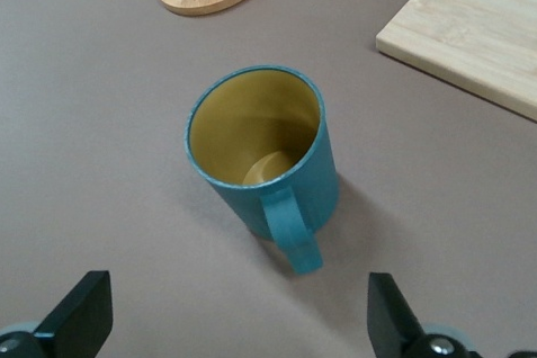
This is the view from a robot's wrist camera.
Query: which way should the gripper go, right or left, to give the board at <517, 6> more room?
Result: Left
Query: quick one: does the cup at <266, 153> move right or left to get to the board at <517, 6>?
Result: Right
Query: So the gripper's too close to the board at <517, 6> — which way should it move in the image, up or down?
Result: Down
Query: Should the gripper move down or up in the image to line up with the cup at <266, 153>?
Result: Up
